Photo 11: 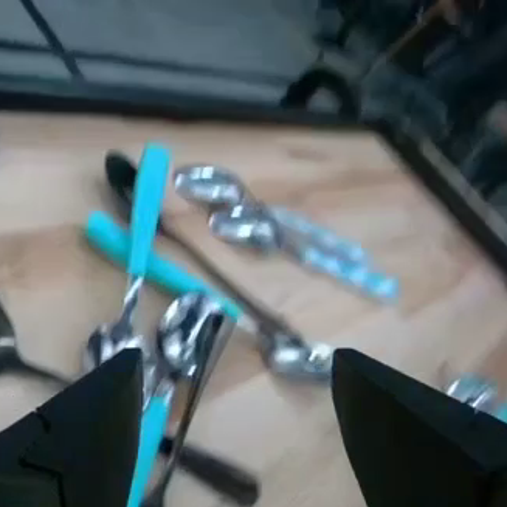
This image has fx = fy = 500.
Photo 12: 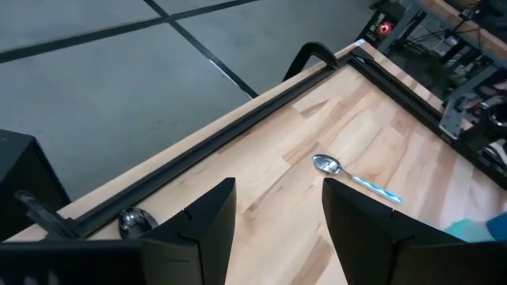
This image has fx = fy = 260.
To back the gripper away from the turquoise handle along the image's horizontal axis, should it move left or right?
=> Left
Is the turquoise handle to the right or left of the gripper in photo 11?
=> Left
